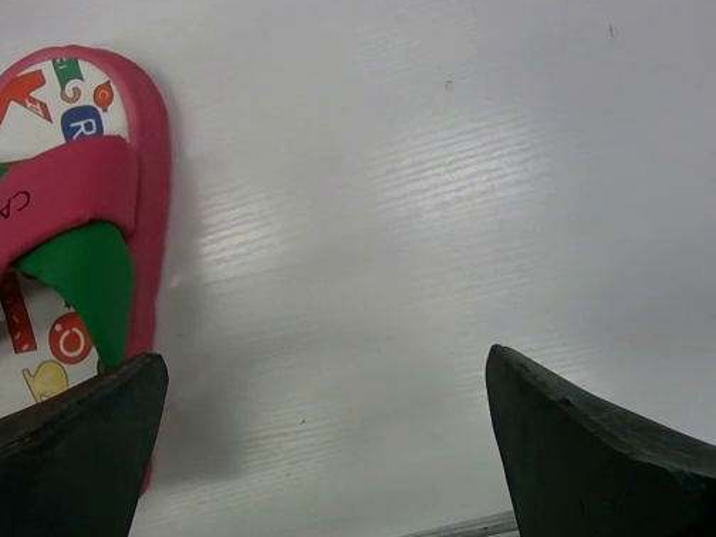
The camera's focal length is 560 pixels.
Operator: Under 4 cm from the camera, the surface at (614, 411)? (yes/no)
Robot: No
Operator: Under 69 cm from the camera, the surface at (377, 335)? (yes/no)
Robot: Yes
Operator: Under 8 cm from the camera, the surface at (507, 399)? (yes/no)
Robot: No
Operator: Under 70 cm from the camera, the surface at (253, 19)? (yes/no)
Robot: Yes
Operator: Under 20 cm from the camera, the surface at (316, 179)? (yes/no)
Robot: No
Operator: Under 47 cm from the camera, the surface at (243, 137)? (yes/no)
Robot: Yes
